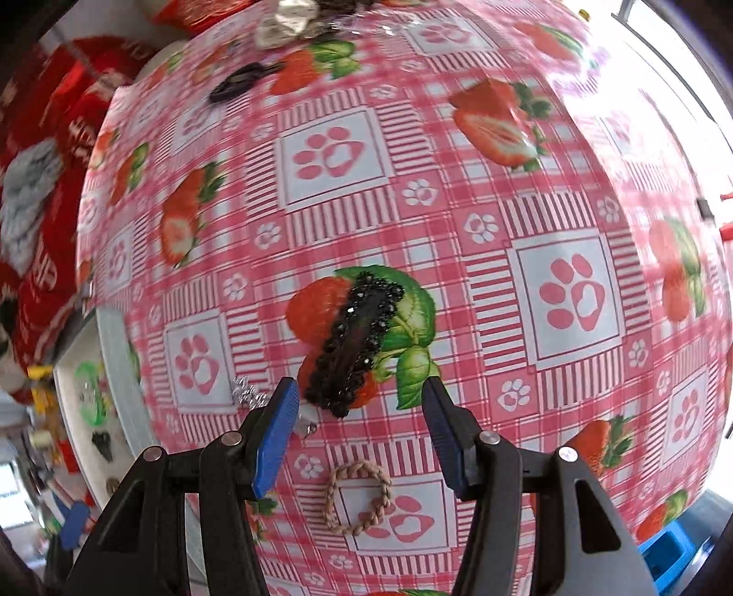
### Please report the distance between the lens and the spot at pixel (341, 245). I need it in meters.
Approximately 0.159 m

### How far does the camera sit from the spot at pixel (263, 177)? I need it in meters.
Approximately 0.175 m

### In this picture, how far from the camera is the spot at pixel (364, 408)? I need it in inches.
Approximately 6.0 in

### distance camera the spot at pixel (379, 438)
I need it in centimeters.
Approximately 14.9 cm

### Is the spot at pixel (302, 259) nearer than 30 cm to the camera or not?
Yes

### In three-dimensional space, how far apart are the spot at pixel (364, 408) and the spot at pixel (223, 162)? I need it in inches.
Approximately 8.3 in

